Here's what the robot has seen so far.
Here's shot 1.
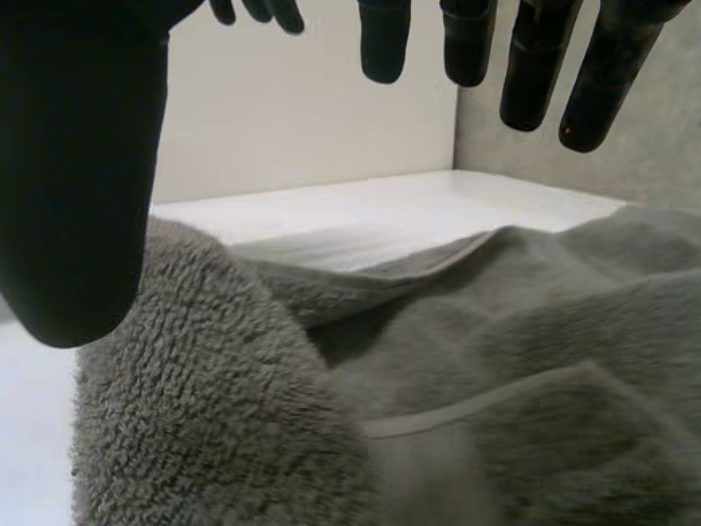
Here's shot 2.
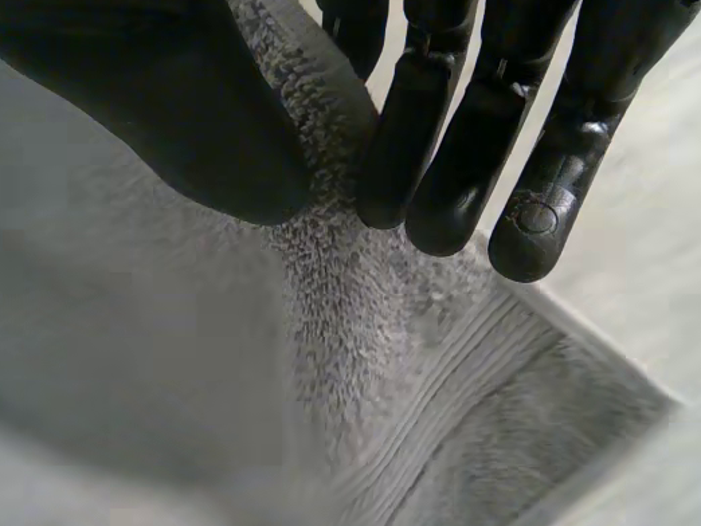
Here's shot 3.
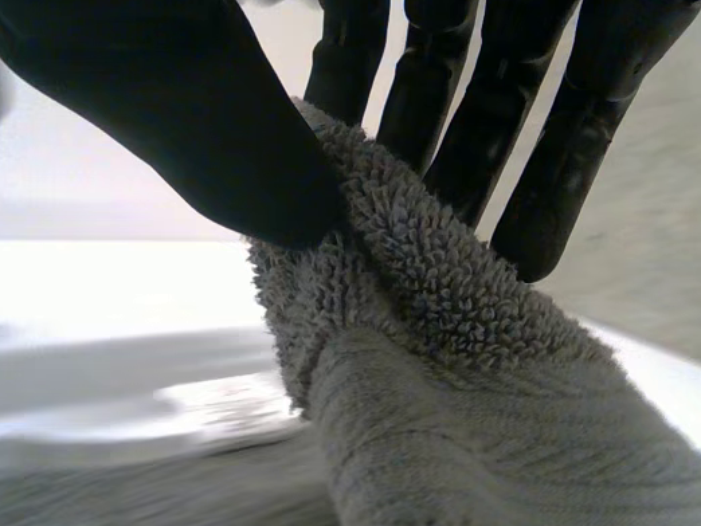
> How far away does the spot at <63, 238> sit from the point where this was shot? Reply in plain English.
The spot at <63, 238> appears at a camera distance of 58.9 centimeters.
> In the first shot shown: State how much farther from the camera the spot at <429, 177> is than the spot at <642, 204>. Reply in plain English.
How much farther the spot at <429, 177> is than the spot at <642, 204> from the camera: 14.9 centimeters.
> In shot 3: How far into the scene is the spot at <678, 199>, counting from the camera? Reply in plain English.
The camera sees the spot at <678, 199> at a depth of 55.4 centimeters.
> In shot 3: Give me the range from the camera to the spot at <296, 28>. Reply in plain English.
From the lens, the spot at <296, 28> is about 66.0 centimeters away.
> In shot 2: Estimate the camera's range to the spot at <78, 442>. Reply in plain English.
The range from the camera to the spot at <78, 442> is 54.8 centimeters.
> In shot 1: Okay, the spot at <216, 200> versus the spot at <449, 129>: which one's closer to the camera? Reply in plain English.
Comparing the spot at <216, 200> with the spot at <449, 129>, the nearer to the camera is the spot at <216, 200>.
